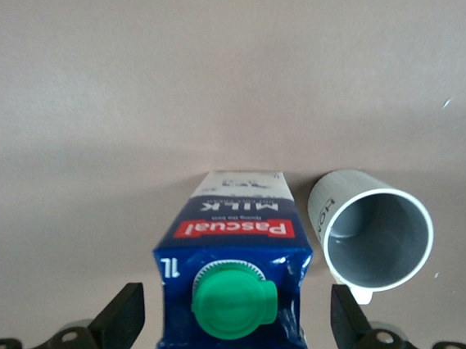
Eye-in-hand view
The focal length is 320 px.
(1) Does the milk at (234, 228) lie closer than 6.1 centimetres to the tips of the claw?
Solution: Yep.
